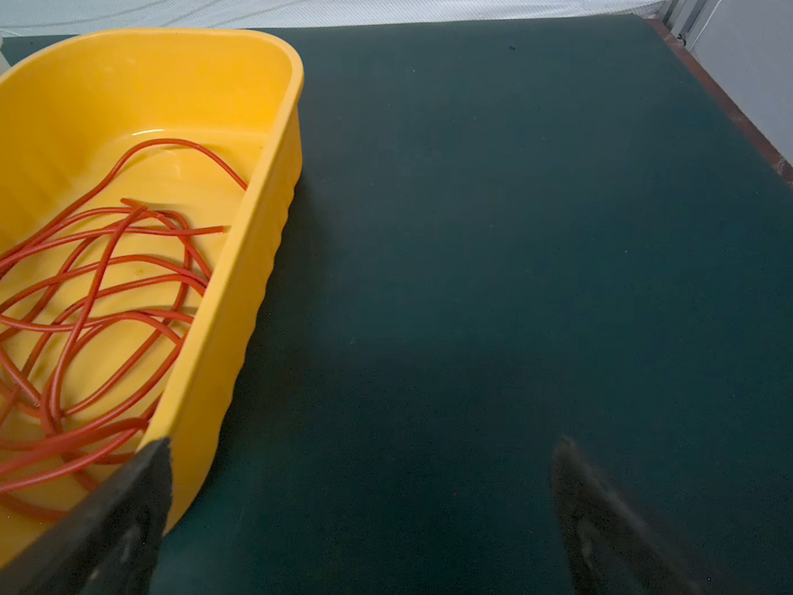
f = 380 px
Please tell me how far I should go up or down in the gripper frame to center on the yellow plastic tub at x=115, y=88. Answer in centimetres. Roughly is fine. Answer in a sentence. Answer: The up/down move of the end effector in its own frame that lines it up with the yellow plastic tub at x=115, y=88 is 6 centimetres up.
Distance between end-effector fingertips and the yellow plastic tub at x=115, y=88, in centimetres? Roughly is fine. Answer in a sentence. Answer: The yellow plastic tub at x=115, y=88 is located 26 centimetres from the end effector's fingertips.
